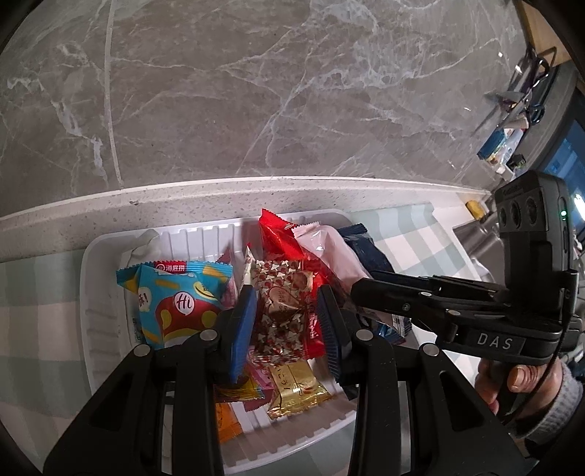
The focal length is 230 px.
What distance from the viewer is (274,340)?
12.9cm

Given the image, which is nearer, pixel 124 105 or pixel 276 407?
pixel 124 105

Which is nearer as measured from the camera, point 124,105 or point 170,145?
point 124,105

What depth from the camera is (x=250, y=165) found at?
9.08 inches

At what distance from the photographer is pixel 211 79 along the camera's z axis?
5.44 inches

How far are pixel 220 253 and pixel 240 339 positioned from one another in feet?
0.576

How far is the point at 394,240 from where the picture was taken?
36.8 cm

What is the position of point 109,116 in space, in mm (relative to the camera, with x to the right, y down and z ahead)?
(-141, -102, 120)

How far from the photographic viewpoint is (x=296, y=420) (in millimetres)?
164

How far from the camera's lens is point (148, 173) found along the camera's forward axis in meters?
0.186

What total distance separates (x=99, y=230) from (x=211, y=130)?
0.527 feet

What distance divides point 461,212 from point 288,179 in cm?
75.0

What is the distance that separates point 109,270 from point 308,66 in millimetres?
265

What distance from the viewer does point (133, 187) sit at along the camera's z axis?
0.187 meters

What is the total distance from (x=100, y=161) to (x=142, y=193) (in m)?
0.058

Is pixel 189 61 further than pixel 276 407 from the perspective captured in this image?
No

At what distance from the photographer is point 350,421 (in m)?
0.155

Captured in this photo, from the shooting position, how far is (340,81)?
17.7 centimetres

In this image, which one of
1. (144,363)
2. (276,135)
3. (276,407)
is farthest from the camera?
(276,135)

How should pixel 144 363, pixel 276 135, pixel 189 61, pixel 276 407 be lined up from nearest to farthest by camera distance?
1. pixel 144 363
2. pixel 189 61
3. pixel 276 407
4. pixel 276 135

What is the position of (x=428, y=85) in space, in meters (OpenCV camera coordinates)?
(0.191, -0.206, 0.197)

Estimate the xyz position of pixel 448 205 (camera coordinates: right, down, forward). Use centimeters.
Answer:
(53.2, -11.8, 57.8)

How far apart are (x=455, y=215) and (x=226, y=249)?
721 mm
